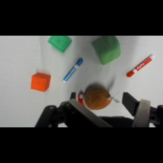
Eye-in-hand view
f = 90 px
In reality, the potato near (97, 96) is 10.1 cm wide.
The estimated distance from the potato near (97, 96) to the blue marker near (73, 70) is 14.0 cm.
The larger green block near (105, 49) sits 31.8 cm from the camera.
